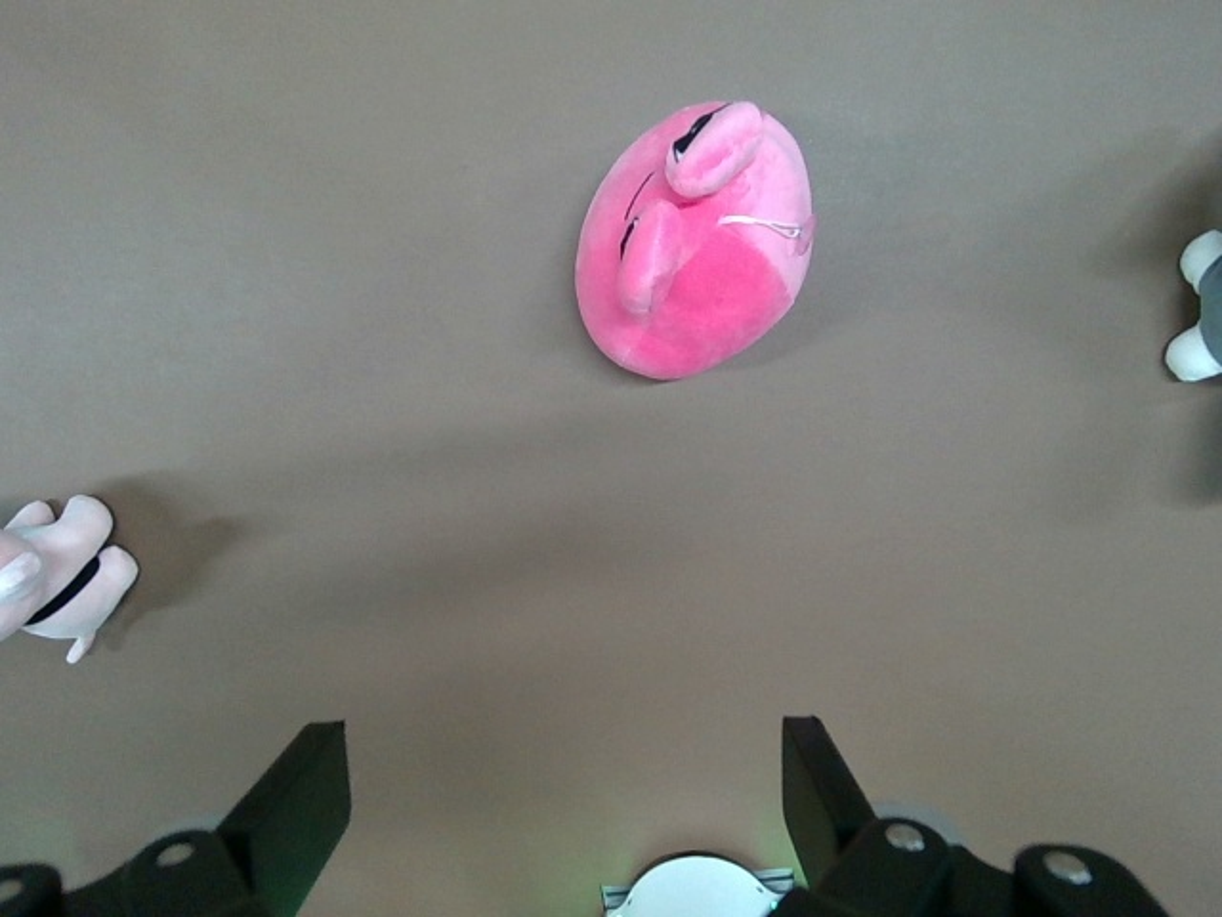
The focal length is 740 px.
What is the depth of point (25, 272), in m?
0.61
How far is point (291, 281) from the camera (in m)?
0.61
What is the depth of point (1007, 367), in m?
0.59
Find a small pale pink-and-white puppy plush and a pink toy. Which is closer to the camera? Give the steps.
Small pale pink-and-white puppy plush: pixel (60, 566), depth ≈ 59.1 cm
Pink toy: pixel (695, 249), depth ≈ 44.1 cm
Compare the depths: 44.1 < 59.1
Answer: pink toy
